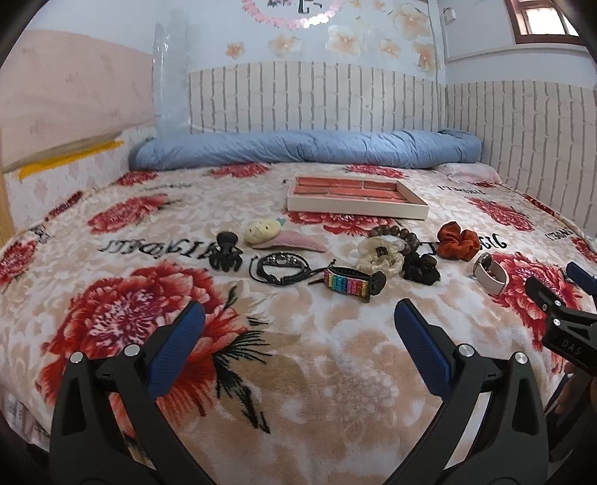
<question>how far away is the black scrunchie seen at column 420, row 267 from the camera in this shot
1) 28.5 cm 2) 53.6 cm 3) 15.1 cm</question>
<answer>1</answer>
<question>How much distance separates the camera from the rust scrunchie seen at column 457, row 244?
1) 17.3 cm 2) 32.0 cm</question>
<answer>2</answer>
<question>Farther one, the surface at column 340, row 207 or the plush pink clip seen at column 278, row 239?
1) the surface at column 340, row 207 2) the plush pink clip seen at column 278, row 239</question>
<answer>1</answer>
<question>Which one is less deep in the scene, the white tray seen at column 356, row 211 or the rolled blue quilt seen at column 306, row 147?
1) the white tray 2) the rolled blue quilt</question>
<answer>1</answer>
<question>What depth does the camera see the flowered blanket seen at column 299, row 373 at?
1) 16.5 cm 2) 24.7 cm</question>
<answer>1</answer>
